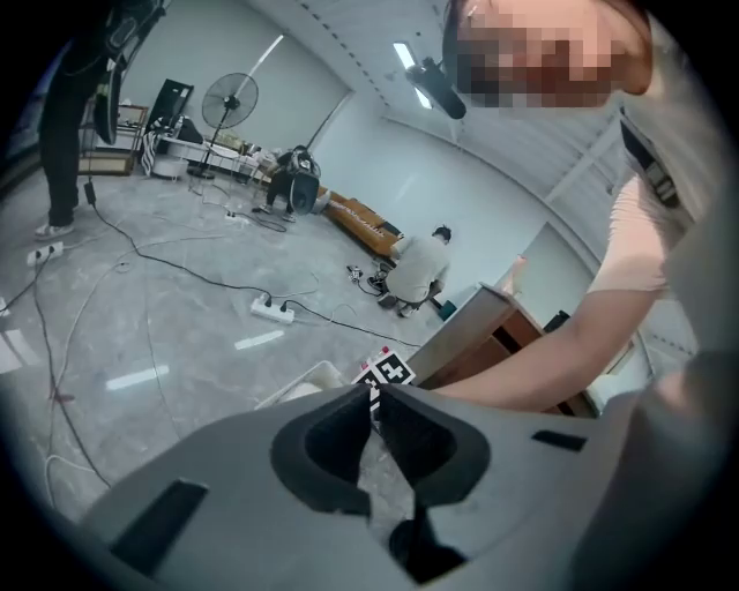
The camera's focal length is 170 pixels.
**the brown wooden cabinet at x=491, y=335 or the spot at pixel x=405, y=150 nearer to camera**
The brown wooden cabinet at x=491, y=335.

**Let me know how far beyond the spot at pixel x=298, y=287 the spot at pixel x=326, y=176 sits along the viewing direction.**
7.7 ft.

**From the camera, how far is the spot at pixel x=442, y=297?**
10.5 ft.

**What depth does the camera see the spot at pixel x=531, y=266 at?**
7.9 ft.

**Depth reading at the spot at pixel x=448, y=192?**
9.5 ft.

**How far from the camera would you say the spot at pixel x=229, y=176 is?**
7.0 ft.

